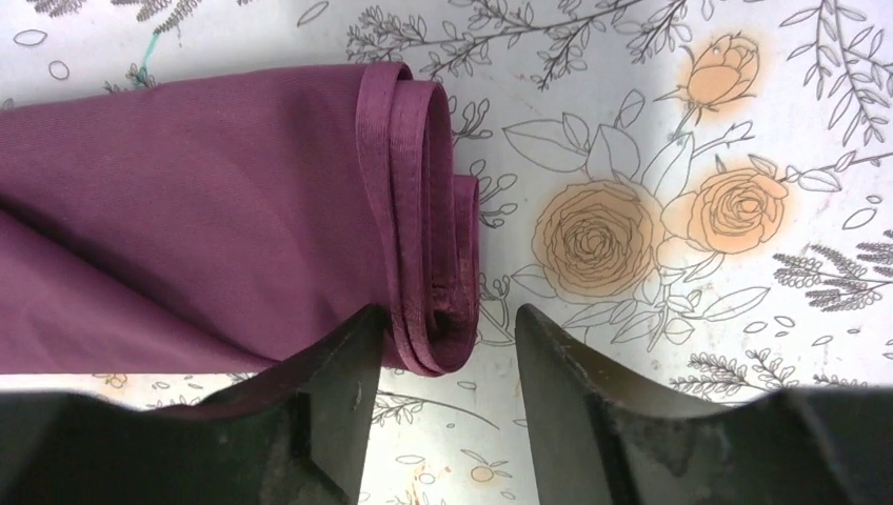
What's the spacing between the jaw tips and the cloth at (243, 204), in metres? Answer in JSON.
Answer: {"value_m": 0.070}
